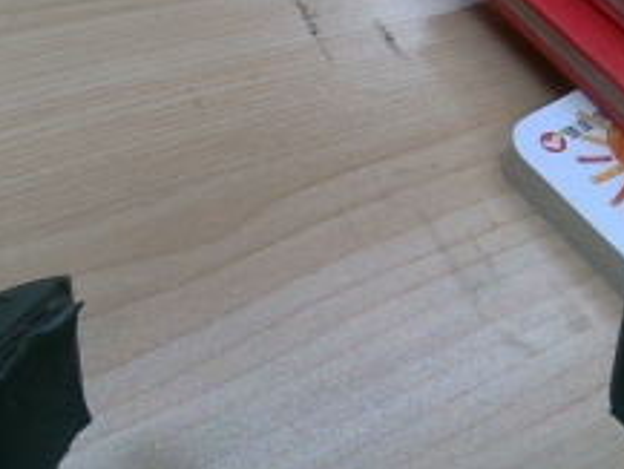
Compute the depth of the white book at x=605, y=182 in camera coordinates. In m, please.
0.157 meters
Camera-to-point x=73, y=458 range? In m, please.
0.123 meters
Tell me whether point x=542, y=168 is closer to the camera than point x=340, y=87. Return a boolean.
true
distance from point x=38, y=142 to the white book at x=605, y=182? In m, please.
0.147 meters
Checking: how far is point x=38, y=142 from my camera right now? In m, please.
0.167 meters
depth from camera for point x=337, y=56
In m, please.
0.191 meters
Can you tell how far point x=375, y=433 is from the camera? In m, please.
0.131 meters
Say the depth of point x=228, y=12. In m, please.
0.199 meters
